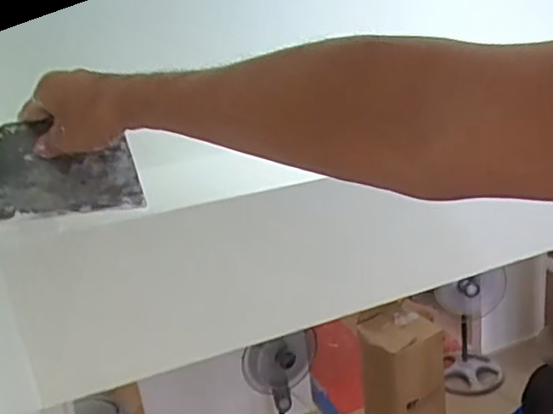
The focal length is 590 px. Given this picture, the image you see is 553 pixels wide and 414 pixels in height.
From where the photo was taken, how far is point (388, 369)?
7.729 ft

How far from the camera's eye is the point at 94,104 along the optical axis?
461 mm

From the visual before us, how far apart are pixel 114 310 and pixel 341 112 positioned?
13.78 inches

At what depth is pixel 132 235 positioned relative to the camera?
540 millimetres

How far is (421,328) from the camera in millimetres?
2458

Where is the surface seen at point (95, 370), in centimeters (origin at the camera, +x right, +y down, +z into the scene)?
(-17.2, 15.6, 57.2)

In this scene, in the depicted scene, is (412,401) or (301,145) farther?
(412,401)

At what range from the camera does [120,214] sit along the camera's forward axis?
53.0cm

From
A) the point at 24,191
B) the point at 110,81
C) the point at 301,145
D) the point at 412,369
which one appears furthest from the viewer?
the point at 412,369

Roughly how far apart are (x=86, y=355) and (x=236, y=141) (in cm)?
30.0

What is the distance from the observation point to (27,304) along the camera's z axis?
0.54 meters

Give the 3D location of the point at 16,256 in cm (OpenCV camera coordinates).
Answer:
(-22.5, 4.3, 52.3)

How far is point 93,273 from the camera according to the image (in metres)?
0.55

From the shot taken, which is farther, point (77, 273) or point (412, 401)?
point (412, 401)

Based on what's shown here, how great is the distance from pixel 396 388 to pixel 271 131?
2226 millimetres

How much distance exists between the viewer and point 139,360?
0.58 metres

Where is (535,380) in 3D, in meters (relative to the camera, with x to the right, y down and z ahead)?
(0.641, 0.430, 1.425)

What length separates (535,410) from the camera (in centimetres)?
141.7

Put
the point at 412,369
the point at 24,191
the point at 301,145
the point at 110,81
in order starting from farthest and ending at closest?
the point at 412,369
the point at 24,191
the point at 110,81
the point at 301,145

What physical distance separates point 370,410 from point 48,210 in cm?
212.1

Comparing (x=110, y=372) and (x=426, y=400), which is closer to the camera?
(x=110, y=372)

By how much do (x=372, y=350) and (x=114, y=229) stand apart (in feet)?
6.38

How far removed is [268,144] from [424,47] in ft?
0.41
